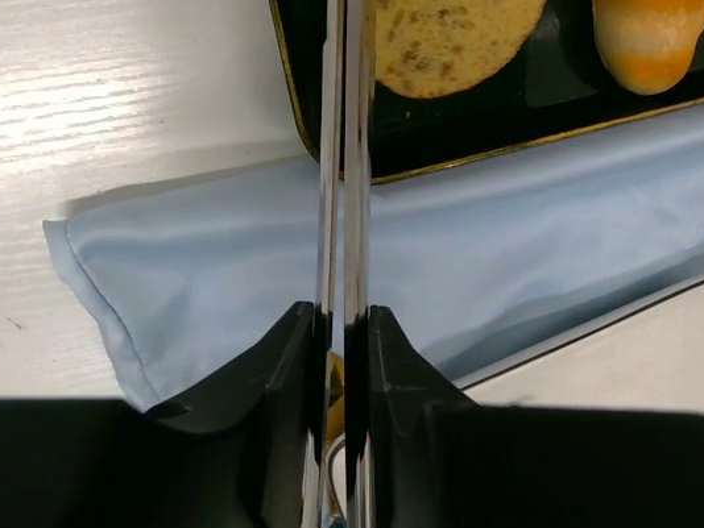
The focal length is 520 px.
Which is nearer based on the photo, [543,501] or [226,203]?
[543,501]

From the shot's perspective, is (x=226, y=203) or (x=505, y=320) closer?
(x=226, y=203)

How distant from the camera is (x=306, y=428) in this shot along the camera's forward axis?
0.11 meters

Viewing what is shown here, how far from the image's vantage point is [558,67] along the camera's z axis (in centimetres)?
22.3

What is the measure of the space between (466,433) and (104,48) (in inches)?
7.68

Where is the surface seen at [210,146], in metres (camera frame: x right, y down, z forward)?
(-0.055, -0.046, 0.202)

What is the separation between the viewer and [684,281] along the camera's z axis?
0.27m

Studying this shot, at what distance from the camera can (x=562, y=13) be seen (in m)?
0.21

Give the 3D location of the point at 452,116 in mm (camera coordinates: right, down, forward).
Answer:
(43, -63, 220)

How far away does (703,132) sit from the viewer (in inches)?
9.01

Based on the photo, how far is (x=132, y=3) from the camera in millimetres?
177

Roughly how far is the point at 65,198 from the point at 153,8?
77 mm

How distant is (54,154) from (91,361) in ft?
0.29

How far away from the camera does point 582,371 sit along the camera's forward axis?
0.902ft

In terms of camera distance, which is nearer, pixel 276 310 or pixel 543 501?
pixel 543 501

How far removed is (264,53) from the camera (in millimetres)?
194

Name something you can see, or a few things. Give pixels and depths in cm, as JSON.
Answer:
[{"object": "blue cloth", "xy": [201, 266], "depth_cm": 20.6}, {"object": "roll", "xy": [659, 3], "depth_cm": 19.4}, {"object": "bread", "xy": [458, 3], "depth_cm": 17.4}, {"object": "black tray", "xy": [570, 82], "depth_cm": 22.6}, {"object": "white plate", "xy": [622, 358], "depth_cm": 27.8}]

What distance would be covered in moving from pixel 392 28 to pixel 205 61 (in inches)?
2.74
